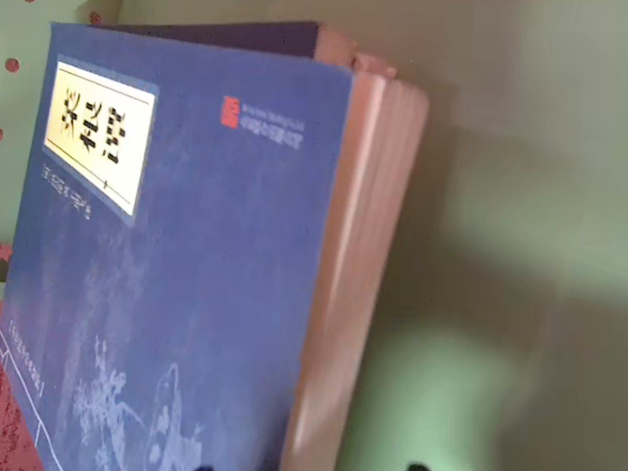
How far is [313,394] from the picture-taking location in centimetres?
9.4

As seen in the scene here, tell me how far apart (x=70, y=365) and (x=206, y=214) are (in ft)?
0.287

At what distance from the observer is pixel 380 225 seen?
0.095 meters

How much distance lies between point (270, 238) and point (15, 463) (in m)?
0.743

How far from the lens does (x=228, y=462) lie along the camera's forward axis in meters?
0.106

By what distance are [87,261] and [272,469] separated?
0.107 m

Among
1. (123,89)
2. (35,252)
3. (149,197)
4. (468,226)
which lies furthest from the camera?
(35,252)

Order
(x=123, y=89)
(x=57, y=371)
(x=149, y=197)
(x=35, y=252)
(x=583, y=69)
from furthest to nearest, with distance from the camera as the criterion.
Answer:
(x=35, y=252)
(x=57, y=371)
(x=123, y=89)
(x=149, y=197)
(x=583, y=69)

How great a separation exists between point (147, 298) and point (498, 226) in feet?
0.272

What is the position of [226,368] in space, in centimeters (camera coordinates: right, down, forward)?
(-1.7, 2.3, 11.0)

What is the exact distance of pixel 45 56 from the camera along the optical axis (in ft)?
0.843

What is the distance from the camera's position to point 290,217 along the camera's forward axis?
97mm

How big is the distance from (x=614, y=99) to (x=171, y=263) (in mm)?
94

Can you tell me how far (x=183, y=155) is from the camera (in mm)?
133

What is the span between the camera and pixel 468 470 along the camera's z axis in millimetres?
117

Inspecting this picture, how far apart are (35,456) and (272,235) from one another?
0.744m

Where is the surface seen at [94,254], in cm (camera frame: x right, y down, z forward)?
(-6.6, 0.5, 17.2)

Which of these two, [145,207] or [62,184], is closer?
[145,207]

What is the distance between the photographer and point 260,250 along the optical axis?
4.09 inches

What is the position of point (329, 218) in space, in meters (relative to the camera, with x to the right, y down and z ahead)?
(0.002, -0.003, 0.090)

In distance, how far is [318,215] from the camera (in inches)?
3.60

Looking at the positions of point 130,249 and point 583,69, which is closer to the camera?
point 583,69
